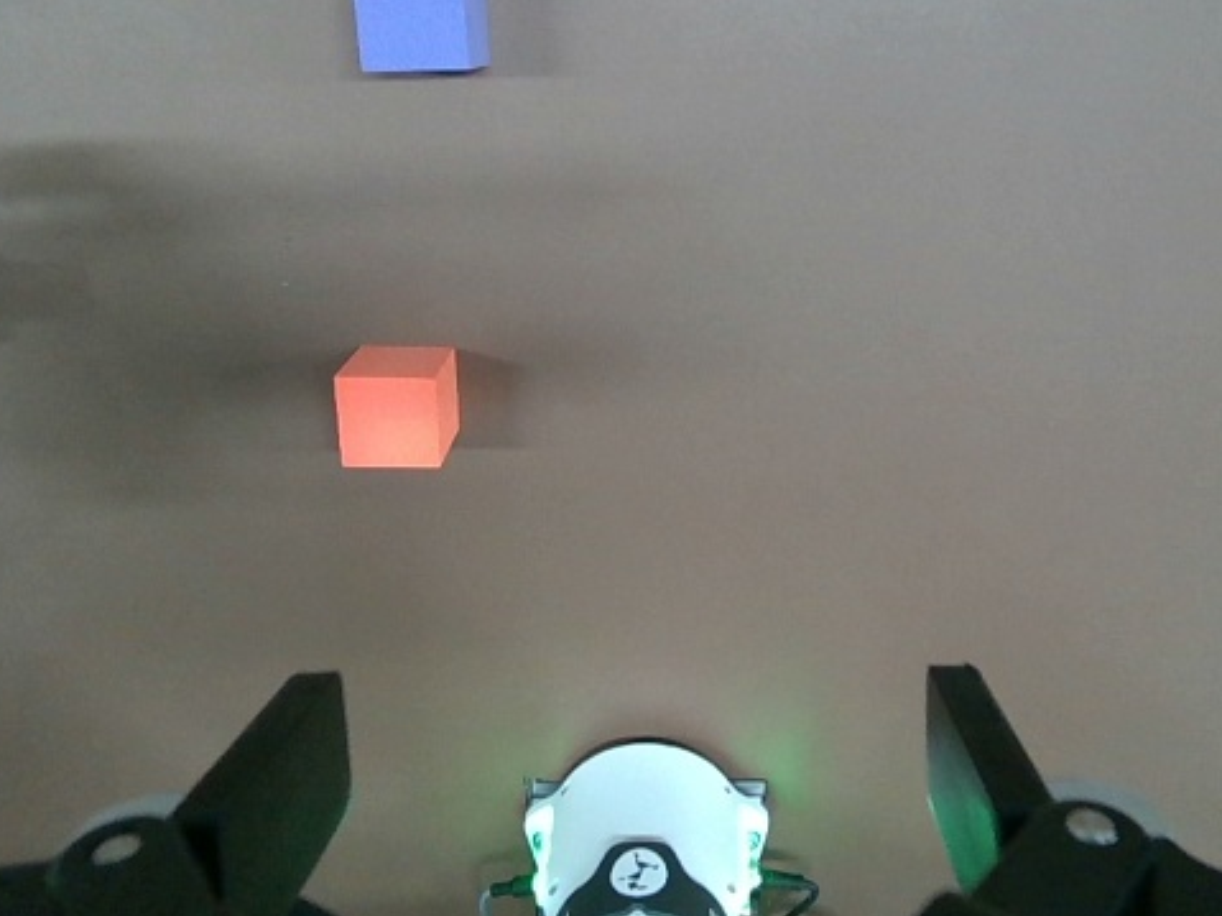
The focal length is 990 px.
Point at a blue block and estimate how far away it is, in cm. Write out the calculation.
Location: (422, 3)
Endpoints: (355, 16), (485, 11)
Span in the image = sqrt((485 - 355)**2 + (16 - 11)**2) = 130 px
Actual span ~ 7.0 cm
Depth = focal length * actual span / span in the image = 990 * 7.0 / 130 = 53.3 cm
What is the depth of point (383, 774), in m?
0.762
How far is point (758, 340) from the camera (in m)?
0.657
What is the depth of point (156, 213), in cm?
62.7
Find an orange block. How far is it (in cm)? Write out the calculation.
Location: (394, 391)
Endpoints: (338, 406), (457, 406)
Span in the image = 457 - 338 = 119 px
Actual span ~ 7.2 cm
Depth = focal length * actual span / span in the image = 990 * 7.2 / 119 = 59.9 cm
